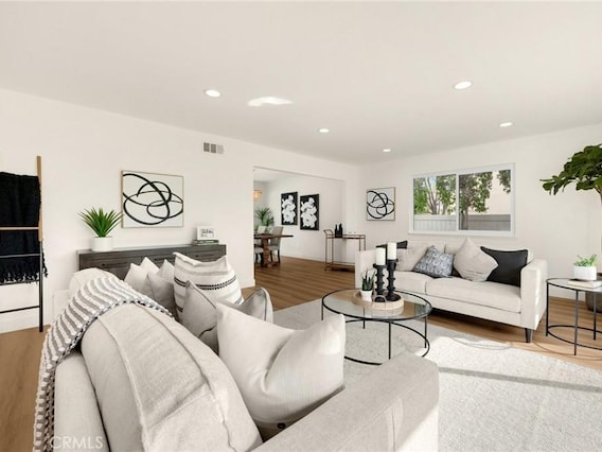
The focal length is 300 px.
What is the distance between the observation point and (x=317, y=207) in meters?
8.43

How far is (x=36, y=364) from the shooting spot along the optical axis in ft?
8.17

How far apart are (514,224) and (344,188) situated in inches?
134

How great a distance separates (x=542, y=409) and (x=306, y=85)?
3058 millimetres

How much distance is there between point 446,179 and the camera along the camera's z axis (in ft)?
18.6

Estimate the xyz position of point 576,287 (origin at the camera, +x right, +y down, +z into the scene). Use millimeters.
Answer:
(2417, 535, 2558)

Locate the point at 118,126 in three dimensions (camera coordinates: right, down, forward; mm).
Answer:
(-2244, -1221, 3823)

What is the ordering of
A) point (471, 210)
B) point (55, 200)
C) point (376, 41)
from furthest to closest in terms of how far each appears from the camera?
point (471, 210) → point (55, 200) → point (376, 41)

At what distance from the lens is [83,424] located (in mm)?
656

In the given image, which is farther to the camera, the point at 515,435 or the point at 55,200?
the point at 55,200

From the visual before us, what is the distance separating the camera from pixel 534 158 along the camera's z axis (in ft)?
14.9

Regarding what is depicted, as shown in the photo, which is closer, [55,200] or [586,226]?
[55,200]

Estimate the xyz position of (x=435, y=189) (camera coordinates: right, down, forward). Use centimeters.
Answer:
(264, -72, 584)

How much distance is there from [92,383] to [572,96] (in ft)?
14.5

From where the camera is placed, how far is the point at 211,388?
1.94 ft

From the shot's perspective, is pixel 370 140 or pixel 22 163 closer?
pixel 22 163

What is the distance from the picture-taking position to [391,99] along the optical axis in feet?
10.6

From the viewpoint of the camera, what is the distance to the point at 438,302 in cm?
333

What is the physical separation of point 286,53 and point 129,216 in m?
2.87

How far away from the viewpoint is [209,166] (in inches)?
182

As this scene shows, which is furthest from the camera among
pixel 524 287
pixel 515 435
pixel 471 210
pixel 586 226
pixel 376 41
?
pixel 471 210

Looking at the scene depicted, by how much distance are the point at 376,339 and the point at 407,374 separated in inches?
83.2

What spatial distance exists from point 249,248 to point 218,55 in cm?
318
